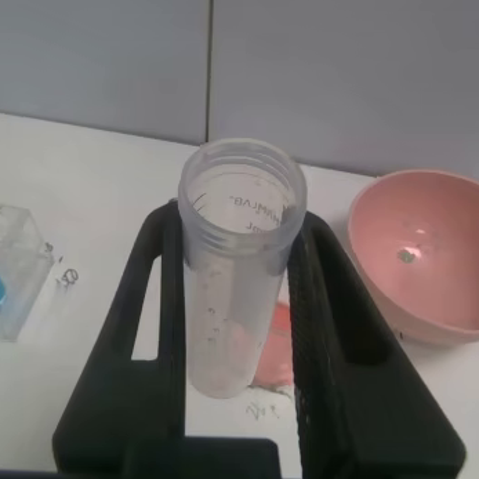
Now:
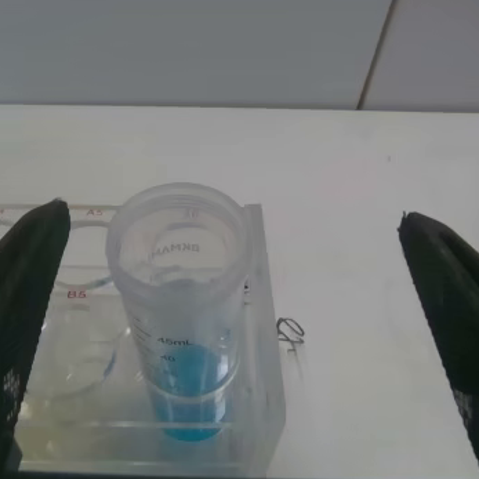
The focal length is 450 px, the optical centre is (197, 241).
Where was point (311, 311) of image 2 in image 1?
[88, 267]
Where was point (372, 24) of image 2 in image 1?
[197, 92]
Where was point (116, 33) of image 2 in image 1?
[41, 76]
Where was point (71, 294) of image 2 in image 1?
out of view
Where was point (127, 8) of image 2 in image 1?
[45, 64]
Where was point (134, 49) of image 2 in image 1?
[53, 86]
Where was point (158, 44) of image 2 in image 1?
[67, 86]
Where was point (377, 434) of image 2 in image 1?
[83, 332]
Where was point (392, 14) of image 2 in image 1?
[209, 88]
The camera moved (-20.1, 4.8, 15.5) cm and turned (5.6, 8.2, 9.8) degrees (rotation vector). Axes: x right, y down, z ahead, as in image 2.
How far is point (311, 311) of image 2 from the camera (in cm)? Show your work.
In image 1: (88, 267)
Lens distortion: small
Corrected for the turn = (88, 267) rotated by (-5.6, -8.2, -9.8) degrees = (26, 339)
Disparity in x = 26 - 311 = -285 px
Pixels from centre = 26 - 197 = -171 px
Depth = (focal length * move right - pixels from centre * move ahead) / disparity = (450 * (-20.1) - (-171) * 15.5) / (-285) = (-9045 - (-2650.5)) / (-285) = -6394.5 / (-285) = 22.4 cm
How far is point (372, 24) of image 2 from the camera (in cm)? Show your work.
In image 1: (197, 92)
Lens distortion: small
Corrected for the turn = (197, 92) rotated by (-5.6, -8.2, -9.8) degrees = (112, 145)
Disparity in x = 112 - 372 = -260 px
Pixels from centre = 112 - 197 = -85 px
Depth = (focal length * move right - pixels from centre * move ahead) / disparity = (450 * (-20.1) - (-85) * 15.5) / (-260) = (-9045 - (-1317.5)) / (-260) = -7727.5 / (-260) = 29.7 cm
